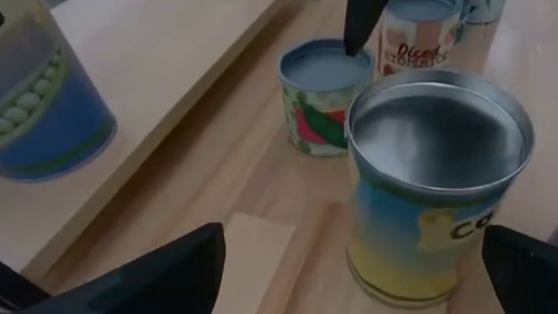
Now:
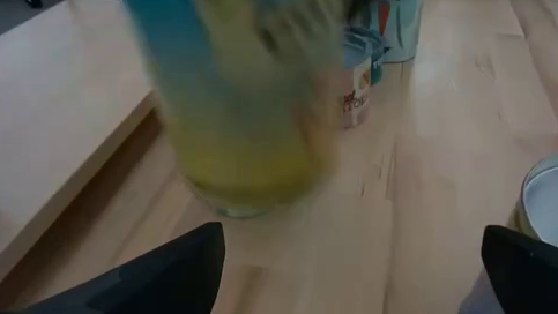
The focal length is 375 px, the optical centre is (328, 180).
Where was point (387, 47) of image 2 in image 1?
[474, 7]
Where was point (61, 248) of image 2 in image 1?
[161, 168]
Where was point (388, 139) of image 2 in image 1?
hidden
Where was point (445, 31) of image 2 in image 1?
out of view
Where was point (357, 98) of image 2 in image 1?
[441, 53]
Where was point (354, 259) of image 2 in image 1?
hidden
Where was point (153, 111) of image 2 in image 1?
[239, 55]
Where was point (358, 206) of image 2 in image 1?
hidden
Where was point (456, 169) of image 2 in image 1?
[538, 132]
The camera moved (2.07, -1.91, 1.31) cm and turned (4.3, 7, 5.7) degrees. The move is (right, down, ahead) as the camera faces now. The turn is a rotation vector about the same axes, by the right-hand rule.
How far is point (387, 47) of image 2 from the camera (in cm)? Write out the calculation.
In image 1: (474, 7)
Lens distortion: small
Corrected for the turn = (474, 7) rotated by (-4.3, -7, -5.7) degrees = (405, 35)
Disparity in x = 405 - 387 = 18 px
Pixels from centre = 405 - 328 = 77 px
Depth = (focal length * move right - pixels from centre * move ahead) / disparity = (375 * 2.07 - 77 * 1.31) / 18 = (776.25 - 100.87) / 18 = 675.38 / 18 = 37.5 cm
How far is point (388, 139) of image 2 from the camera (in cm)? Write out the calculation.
In image 1: hidden, so can't triangulate
Depth by eye: about 30.7 cm
